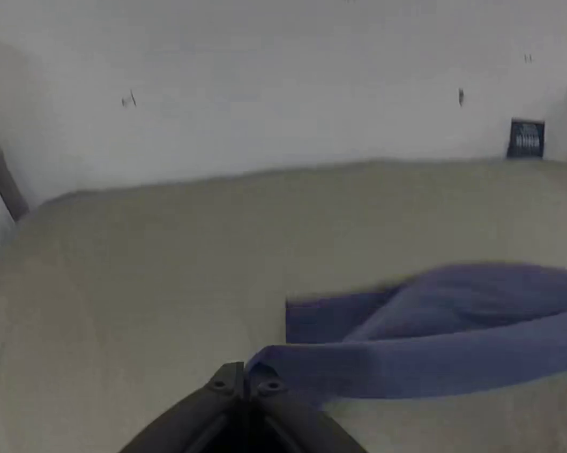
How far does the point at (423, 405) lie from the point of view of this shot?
0.27 m
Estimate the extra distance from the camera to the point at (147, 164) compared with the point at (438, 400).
0.60 m
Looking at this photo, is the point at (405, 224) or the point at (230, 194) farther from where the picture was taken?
the point at (230, 194)
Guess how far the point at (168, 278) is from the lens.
0.48 m
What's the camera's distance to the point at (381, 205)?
0.62 m
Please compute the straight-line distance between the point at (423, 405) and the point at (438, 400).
0.02 m
